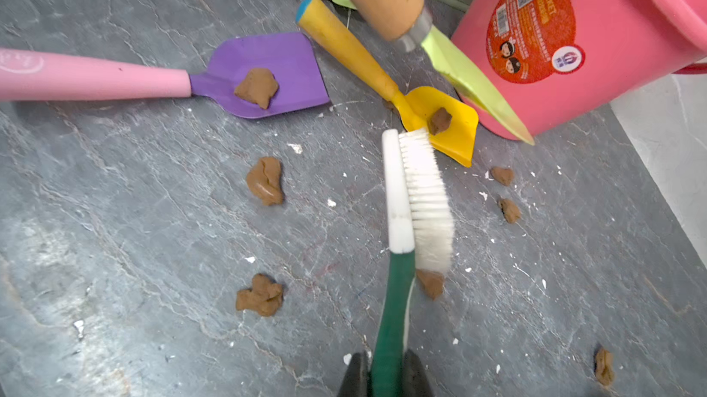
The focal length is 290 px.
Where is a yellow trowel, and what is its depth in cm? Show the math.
Position in the image: (418, 104)
Endpoints: (296, 17), (473, 143)
Apparent span = √((473 − 296)² + (143 − 17)²) = 217 px
True span ≈ 20.1 cm
Distance = focal length × true span / apparent span = 290 × 20.1 / 217 = 26.9 cm
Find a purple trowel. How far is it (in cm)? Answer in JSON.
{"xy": [123, 81], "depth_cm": 17.7}
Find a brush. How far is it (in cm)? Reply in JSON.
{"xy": [420, 220], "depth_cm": 11.8}
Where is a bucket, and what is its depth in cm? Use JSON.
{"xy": [583, 21], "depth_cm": 21.4}
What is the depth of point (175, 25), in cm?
22.7
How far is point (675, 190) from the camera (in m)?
0.493
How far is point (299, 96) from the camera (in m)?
0.245
